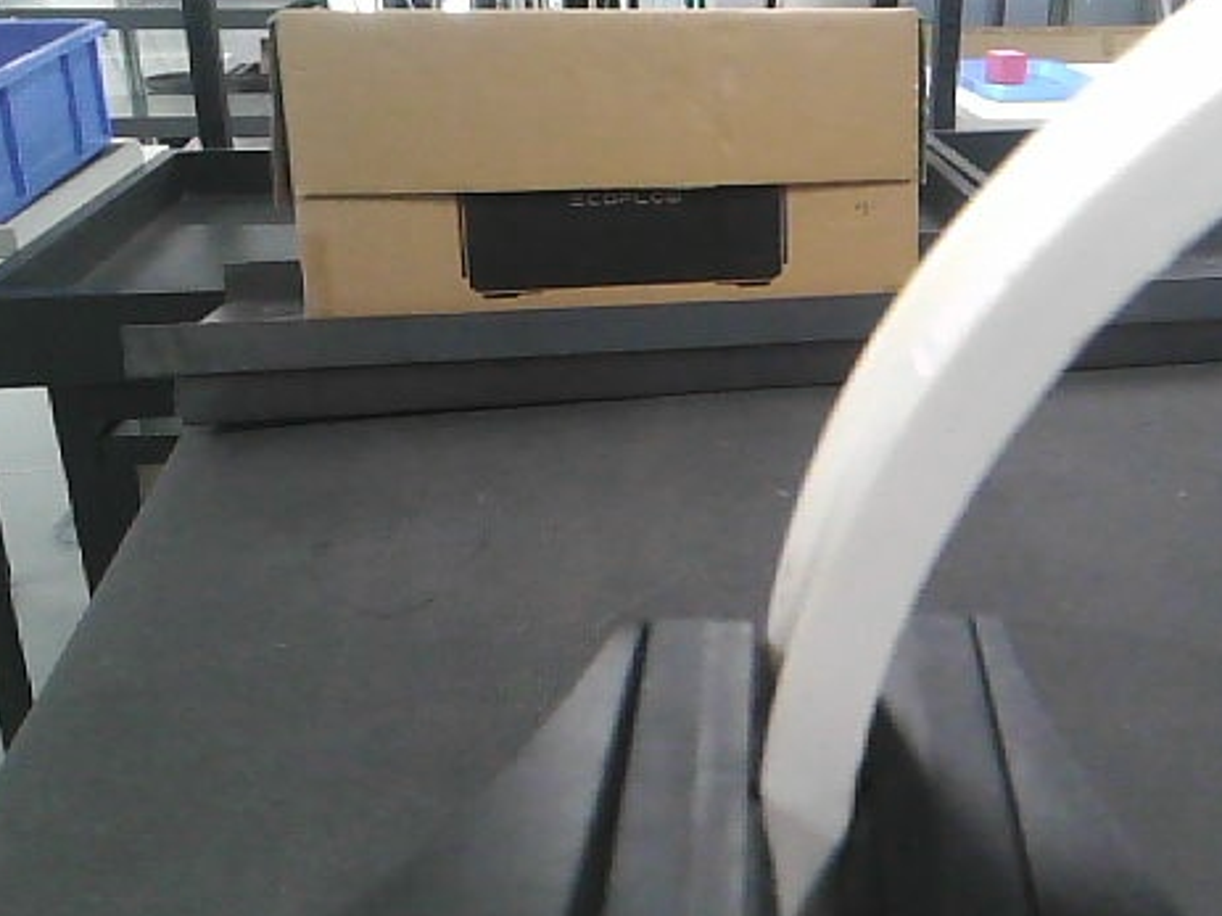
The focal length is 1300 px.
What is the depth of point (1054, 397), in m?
0.992
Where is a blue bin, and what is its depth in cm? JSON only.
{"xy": [27, 114], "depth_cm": 145.3}
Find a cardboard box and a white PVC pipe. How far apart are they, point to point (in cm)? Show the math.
Cardboard box: at (589, 154), depth ≈ 93.0 cm
White PVC pipe: at (951, 286), depth ≈ 8.5 cm
Offset in the image plane ≈ 19.6 cm
Depth offset = 93.0 - 8.5 = 84.5 cm
Total distance = sqrt(offset in the image plane^2 + depth offset^2) = sqrt(19.6^2 + 84.5^2) = 86.7 cm
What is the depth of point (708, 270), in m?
0.973
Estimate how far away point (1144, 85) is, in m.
0.080
